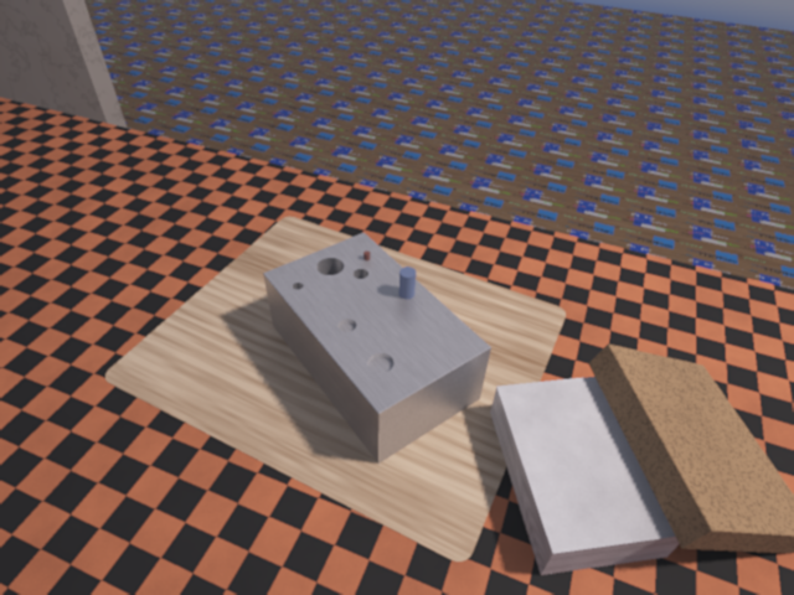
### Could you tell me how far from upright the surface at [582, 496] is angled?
approximately 90 degrees

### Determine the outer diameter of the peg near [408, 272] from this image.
approximately 0.5 inches

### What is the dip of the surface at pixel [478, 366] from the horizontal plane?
approximately 90 degrees

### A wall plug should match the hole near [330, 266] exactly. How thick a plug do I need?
approximately 0.9 inches

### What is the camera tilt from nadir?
approximately 46 degrees

